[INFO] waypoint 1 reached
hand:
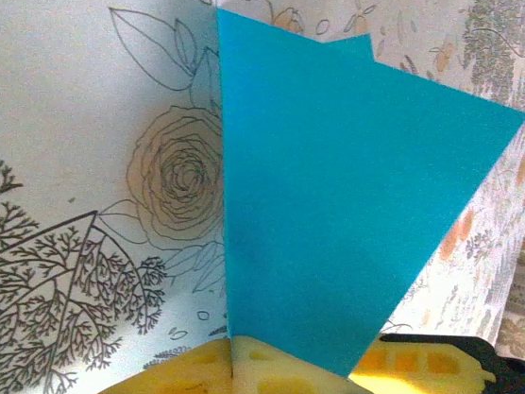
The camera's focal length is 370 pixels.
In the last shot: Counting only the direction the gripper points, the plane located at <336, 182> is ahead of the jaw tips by 2.7 centimeters.
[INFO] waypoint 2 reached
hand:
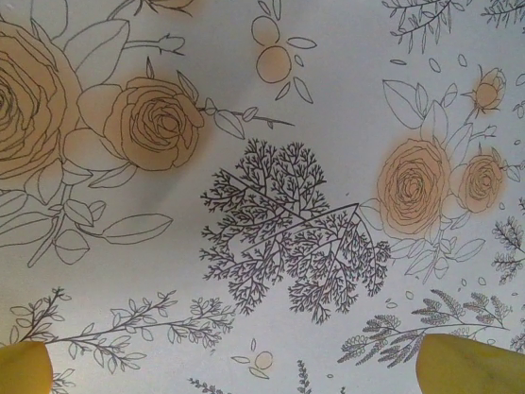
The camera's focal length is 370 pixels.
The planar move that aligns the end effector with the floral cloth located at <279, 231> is 1.7 centimeters to the right and 1.3 centimeters up.
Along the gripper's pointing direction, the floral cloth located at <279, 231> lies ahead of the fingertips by 4.4 centimeters.
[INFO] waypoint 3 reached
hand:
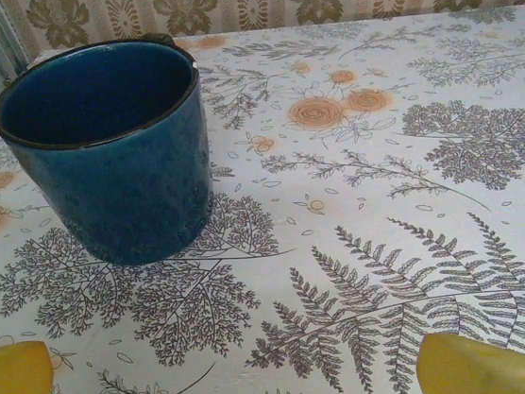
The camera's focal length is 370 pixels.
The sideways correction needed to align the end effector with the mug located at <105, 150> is 4.7 centimeters to the left.
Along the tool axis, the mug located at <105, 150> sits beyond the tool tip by 6.5 centimeters.
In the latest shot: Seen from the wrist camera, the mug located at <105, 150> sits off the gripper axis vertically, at 3.6 centimeters up.
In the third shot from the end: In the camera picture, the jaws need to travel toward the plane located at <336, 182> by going up.
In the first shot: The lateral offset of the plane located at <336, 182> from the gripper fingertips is 2.9 centimeters to the right.
